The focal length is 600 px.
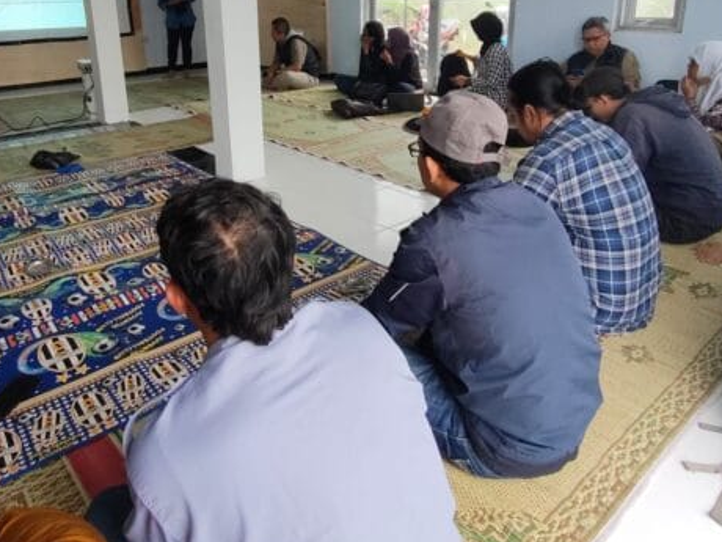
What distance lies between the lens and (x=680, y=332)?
2.21 meters

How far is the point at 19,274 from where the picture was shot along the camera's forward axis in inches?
97.0

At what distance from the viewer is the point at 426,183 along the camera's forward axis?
61.6 inches

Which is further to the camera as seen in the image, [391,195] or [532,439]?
[391,195]

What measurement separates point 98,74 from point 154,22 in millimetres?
3543

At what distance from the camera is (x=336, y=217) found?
3.14m

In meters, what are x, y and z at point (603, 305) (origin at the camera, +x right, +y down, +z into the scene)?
(0.75, 0.10, 1.97)

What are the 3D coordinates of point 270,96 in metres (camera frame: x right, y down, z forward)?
(-0.98, -1.89, 6.38)

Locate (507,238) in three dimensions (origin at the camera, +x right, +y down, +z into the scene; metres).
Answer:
(0.28, -0.07, 1.22)

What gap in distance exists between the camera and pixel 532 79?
196 centimetres

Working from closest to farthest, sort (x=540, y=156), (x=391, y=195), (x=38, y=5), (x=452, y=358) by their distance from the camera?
(x=452, y=358)
(x=540, y=156)
(x=391, y=195)
(x=38, y=5)

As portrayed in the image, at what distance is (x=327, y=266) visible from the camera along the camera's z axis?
2609 millimetres

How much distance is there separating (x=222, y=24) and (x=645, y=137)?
2.25 metres

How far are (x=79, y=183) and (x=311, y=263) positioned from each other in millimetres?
1850

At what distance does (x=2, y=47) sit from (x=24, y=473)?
700 cm

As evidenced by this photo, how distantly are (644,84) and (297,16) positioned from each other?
4.62m

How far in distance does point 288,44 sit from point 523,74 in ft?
17.5

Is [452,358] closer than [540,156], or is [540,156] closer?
[452,358]

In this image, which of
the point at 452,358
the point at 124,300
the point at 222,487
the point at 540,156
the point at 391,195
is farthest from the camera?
the point at 391,195

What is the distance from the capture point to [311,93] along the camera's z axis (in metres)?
6.54

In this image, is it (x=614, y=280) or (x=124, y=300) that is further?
(x=124, y=300)

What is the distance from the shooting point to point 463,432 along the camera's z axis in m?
1.42

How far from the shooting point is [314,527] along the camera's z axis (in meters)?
0.69
